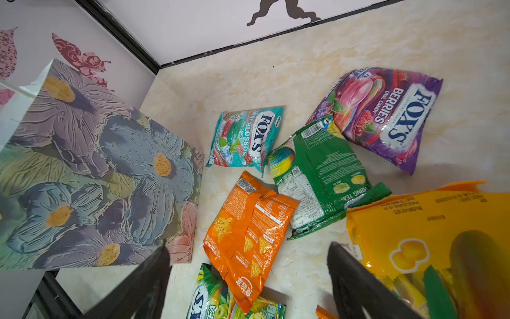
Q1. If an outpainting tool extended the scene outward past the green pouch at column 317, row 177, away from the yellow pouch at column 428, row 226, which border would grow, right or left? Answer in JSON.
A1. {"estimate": "left"}

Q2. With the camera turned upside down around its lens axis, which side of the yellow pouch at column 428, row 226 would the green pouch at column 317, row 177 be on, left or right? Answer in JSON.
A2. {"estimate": "right"}

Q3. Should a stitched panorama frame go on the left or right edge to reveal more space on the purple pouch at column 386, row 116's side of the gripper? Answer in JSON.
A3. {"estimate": "right"}

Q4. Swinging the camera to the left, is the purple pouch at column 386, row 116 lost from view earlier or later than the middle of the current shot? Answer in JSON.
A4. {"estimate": "earlier"}

